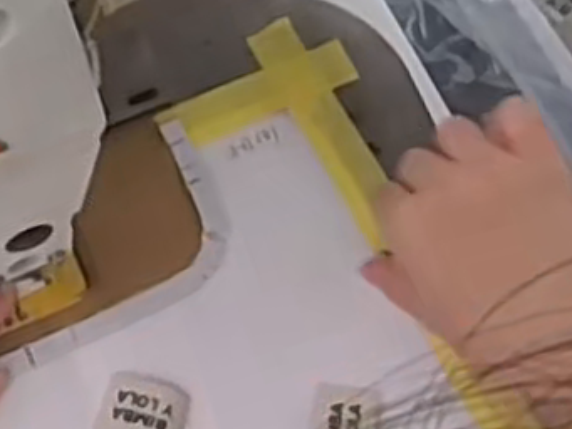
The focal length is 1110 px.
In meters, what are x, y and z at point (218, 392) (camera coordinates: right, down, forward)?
(-0.029, 0.078, 0.486)

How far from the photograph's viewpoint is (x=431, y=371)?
489 millimetres

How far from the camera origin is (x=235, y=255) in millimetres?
512

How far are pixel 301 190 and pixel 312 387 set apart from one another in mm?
94

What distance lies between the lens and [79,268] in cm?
50.4

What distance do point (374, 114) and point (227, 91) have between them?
0.074m

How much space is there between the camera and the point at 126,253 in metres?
0.508

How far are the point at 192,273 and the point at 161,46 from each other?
119mm

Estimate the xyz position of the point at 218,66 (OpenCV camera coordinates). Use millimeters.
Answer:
(-34, -74, 552)

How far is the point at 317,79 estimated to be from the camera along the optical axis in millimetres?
554

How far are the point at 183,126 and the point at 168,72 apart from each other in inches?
1.21

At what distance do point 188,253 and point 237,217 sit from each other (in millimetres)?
29

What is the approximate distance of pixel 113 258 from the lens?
506 millimetres

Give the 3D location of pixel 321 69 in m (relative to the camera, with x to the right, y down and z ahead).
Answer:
(0.018, -0.073, 0.556)

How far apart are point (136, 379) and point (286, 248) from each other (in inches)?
3.56

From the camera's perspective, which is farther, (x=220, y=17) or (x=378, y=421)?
(x=220, y=17)

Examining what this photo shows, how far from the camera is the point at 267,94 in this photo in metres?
0.549

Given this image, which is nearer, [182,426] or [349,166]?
[182,426]

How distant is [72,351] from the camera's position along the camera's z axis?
19.15 inches

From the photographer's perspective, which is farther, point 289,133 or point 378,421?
point 289,133

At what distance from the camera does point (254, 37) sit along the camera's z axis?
558mm
